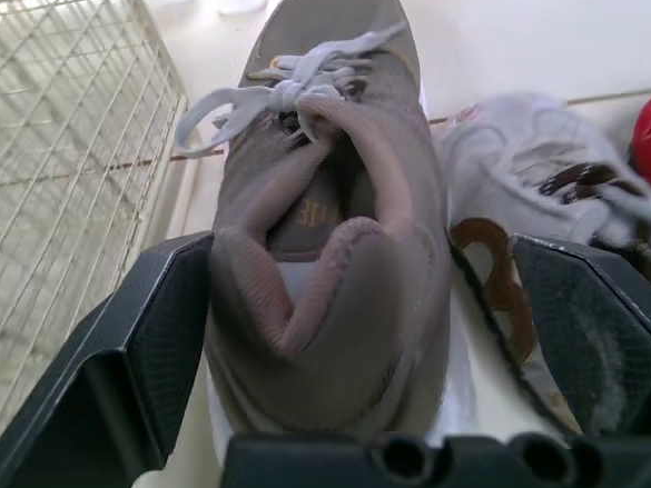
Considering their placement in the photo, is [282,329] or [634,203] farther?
[634,203]

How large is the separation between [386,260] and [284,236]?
0.099 ft

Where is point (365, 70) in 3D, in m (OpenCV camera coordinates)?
(0.013, -0.058, 0.143)

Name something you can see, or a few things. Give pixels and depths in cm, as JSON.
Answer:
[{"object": "patterned white shoe", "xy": [530, 181], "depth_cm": 15.3}]

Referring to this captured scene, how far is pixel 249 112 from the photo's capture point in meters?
0.139

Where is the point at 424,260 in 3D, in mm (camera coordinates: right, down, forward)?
(21, 3, 92)

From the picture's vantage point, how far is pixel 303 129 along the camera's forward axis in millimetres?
119

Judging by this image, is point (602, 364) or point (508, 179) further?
point (508, 179)

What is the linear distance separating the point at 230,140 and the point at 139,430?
3.87 inches

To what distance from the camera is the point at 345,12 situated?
0.521 feet

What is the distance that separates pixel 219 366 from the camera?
0.298ft

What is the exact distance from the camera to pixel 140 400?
0.207 feet

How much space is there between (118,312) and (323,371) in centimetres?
3.4

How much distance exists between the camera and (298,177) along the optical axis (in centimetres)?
11.0

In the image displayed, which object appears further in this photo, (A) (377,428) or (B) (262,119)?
(B) (262,119)

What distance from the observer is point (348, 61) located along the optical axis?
0.478ft

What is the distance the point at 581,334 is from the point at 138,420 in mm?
73

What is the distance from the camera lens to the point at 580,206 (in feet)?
0.449
